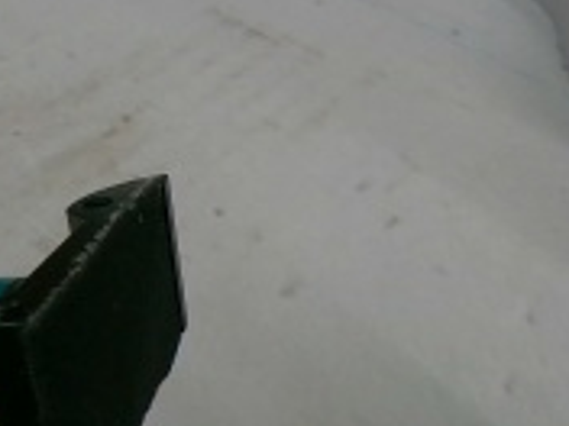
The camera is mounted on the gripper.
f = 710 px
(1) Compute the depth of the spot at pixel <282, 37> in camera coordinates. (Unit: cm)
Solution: Approximately 24 cm
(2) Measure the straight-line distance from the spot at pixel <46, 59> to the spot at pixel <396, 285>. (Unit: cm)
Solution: Approximately 14 cm
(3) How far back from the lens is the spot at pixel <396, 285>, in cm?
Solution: Approximately 16 cm
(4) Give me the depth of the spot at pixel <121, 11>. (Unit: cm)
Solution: Approximately 25 cm
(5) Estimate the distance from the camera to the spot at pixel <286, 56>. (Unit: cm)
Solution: Approximately 23 cm
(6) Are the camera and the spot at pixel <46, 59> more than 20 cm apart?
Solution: Yes
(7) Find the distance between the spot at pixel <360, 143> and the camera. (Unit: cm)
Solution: Approximately 20 cm
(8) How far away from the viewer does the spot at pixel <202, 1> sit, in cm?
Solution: Approximately 25 cm
